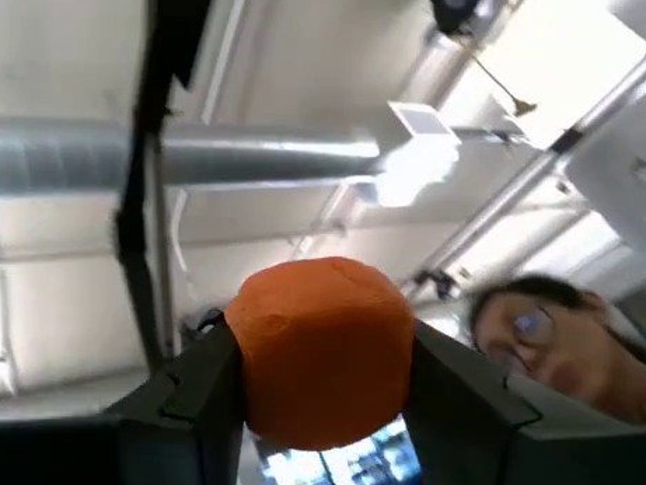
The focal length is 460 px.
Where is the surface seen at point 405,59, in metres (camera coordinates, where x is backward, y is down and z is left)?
(-2.662, -1.046, -0.466)

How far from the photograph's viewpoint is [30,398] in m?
3.53

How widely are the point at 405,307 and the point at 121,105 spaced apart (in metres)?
2.16

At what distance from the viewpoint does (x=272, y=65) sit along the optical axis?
2.24 m

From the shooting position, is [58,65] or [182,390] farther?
[58,65]

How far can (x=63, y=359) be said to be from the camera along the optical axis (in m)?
3.44

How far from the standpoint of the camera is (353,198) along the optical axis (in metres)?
3.60

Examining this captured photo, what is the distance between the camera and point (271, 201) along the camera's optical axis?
3195 millimetres

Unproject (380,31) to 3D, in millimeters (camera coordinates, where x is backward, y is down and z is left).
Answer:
(-2420, -1102, -294)

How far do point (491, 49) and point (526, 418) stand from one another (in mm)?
2772

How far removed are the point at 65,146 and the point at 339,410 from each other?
5.885 ft

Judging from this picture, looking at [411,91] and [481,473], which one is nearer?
[481,473]

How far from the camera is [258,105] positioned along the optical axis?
7.857 feet

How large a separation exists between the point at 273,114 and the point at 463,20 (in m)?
1.02

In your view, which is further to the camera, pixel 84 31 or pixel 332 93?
pixel 332 93

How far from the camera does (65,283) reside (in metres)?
2.83

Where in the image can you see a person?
(568, 342)

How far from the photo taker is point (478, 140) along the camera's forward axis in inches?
146.53
